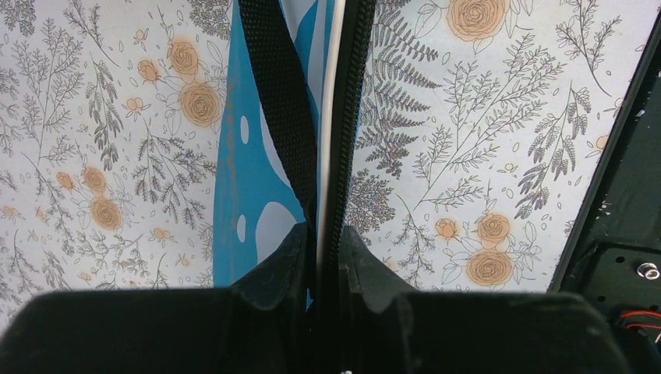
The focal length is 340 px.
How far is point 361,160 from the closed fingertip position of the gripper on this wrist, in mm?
153

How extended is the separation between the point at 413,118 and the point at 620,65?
5.70 inches

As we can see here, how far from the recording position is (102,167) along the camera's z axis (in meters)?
0.349

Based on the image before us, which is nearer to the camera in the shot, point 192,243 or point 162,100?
point 162,100

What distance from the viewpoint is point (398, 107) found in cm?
27.1

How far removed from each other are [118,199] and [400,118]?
1.007ft

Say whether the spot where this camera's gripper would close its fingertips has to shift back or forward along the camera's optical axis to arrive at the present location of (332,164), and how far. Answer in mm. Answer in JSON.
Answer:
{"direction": "back", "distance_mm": 49}

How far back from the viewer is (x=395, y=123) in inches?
10.86

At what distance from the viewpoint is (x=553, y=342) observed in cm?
3.1

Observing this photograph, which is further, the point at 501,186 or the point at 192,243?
the point at 192,243

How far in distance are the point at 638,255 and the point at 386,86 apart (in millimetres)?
251

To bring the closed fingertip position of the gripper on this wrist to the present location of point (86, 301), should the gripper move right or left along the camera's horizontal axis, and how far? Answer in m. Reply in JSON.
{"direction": "left", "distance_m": 0.022}

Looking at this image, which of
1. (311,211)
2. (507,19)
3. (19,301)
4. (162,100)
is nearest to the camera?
(311,211)

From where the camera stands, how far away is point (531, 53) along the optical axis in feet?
0.787

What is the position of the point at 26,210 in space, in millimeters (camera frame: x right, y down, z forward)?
(-363, 24, 394)

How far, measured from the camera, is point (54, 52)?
1.024 ft

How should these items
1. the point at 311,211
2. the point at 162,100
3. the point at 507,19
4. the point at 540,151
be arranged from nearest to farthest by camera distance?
the point at 311,211
the point at 507,19
the point at 540,151
the point at 162,100

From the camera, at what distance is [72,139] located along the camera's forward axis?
13.54 inches

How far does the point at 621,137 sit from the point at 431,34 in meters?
0.162

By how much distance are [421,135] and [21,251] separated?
19.85 inches

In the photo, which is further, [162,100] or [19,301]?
[19,301]

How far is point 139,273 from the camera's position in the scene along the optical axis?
1.293ft

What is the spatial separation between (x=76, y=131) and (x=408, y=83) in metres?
0.331

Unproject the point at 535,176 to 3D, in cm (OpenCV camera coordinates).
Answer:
(16.5, -1.1, 27.0)

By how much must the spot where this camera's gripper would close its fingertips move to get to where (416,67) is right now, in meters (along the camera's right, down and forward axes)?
(0.067, -0.114, 0.108)

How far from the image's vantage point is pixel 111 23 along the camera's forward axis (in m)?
0.292

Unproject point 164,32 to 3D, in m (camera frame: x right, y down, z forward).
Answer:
(-0.144, -0.136, 0.285)
